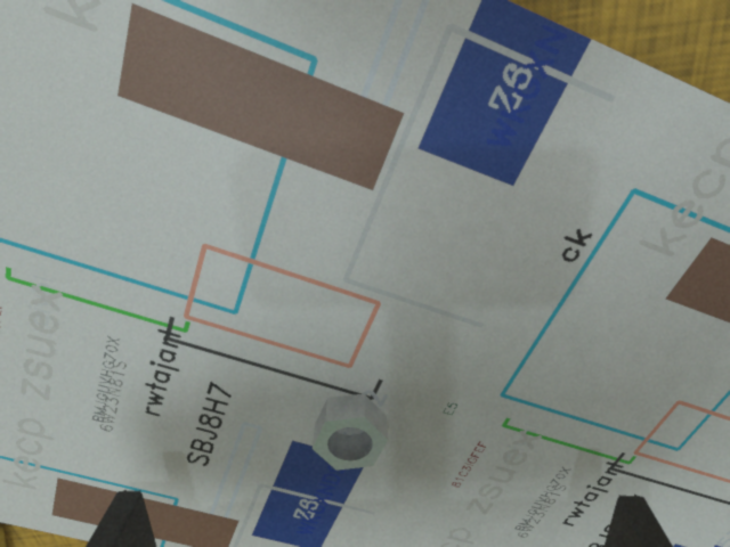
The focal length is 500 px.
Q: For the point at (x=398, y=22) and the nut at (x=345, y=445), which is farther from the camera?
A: The nut at (x=345, y=445).
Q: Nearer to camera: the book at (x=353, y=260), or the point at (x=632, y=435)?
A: The book at (x=353, y=260).
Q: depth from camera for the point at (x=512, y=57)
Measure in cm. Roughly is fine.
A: 9 cm.
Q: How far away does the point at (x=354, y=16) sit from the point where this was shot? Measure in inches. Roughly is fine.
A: 3 in.
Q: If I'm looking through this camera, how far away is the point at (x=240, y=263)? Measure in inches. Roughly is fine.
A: 4 in.
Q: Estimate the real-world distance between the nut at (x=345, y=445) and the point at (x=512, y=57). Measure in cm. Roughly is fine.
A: 10 cm.
